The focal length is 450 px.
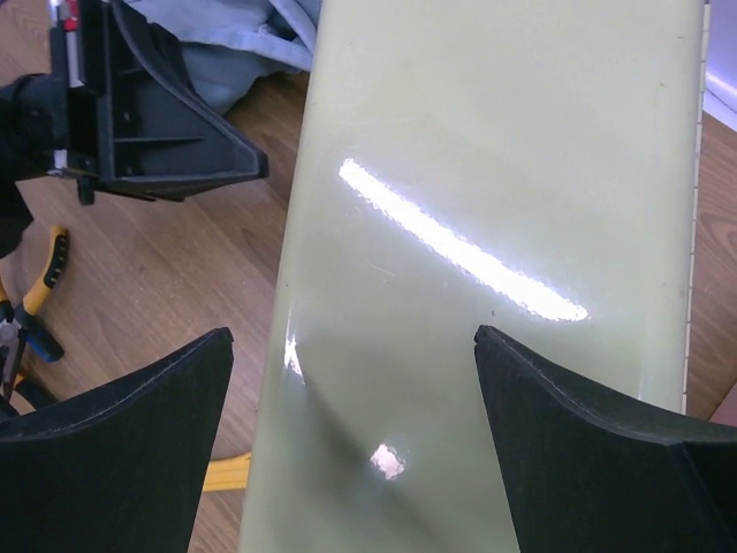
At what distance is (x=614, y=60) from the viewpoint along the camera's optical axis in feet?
0.518

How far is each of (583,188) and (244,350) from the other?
0.977ft

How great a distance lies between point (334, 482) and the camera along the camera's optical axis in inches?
6.31

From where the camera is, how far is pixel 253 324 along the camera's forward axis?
376mm

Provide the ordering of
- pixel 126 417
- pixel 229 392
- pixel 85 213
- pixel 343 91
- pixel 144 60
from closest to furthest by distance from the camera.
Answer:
pixel 126 417, pixel 343 91, pixel 144 60, pixel 229 392, pixel 85 213

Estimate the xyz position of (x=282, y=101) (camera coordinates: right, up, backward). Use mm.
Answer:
(-79, 156, -398)

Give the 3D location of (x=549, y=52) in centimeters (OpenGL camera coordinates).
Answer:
(6.5, 8.3, -16.4)

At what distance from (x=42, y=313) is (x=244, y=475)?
254 millimetres

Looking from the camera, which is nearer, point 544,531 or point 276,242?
point 544,531

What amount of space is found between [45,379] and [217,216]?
221mm

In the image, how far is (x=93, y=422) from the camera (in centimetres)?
7.6

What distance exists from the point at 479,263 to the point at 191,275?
0.307 metres

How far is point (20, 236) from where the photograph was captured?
31.2 centimetres

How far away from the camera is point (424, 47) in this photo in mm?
176

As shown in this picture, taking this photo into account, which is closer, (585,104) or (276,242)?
(585,104)

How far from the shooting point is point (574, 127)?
0.515 feet

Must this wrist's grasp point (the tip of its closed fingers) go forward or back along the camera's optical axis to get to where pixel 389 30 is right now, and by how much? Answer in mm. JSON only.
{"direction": "forward", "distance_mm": 32}

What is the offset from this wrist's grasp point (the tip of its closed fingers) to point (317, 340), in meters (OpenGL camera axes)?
(-0.014, -0.003, -0.017)

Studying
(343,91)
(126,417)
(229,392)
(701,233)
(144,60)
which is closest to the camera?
(126,417)

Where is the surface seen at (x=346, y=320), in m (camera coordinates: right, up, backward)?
(-0.009, -0.015, -0.164)

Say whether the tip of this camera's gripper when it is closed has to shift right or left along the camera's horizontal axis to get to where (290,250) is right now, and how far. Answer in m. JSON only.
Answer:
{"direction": "left", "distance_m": 0.026}

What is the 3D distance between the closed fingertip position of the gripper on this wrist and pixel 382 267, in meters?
0.030

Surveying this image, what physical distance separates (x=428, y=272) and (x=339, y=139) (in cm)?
6.4

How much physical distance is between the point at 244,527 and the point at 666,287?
17.0 centimetres

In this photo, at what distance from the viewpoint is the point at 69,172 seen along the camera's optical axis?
0.229 meters

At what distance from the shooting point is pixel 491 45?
0.556 ft

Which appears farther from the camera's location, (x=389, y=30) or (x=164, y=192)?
(x=164, y=192)
